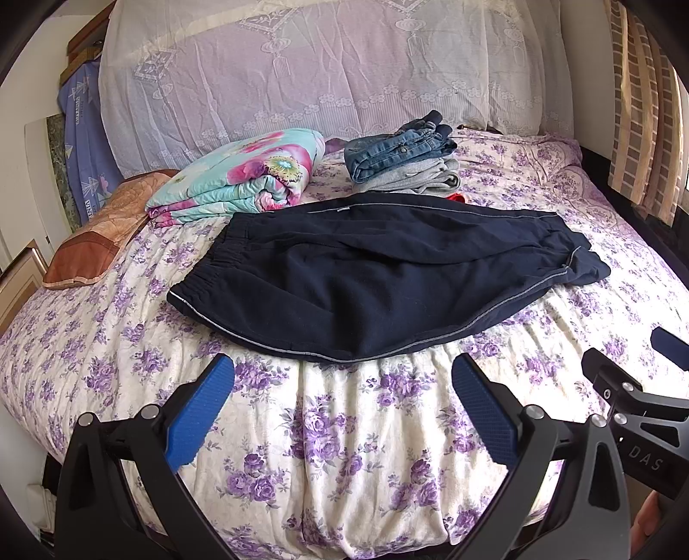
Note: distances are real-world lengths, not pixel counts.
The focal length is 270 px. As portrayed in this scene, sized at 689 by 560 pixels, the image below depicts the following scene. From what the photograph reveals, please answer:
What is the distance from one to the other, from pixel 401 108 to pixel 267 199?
561 mm

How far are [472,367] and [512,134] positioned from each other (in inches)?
39.05

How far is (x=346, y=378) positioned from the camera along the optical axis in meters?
0.25

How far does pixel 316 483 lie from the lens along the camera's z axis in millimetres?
166

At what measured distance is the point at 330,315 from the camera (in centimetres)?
30.1

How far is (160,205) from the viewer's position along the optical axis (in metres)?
0.55

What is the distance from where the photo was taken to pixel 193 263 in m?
0.42

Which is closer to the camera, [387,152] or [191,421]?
[191,421]

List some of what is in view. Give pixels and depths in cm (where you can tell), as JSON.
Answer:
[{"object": "folded floral quilt", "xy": [241, 177], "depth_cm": 51.5}, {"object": "brown pillow", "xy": [91, 233]}, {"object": "bed", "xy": [345, 452], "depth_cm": 18.8}]

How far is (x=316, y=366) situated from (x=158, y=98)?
105.9cm

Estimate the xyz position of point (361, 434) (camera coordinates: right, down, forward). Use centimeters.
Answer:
(1.6, 12.7, 19.7)

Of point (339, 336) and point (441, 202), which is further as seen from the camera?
point (441, 202)

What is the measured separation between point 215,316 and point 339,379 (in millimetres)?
149

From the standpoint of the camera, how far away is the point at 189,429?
6.7 centimetres

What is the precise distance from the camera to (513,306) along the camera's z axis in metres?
0.27

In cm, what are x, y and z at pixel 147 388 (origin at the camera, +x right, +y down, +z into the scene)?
(-21.9, 11.9, 22.2)

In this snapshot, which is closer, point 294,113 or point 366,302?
point 366,302

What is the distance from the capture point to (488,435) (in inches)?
2.75
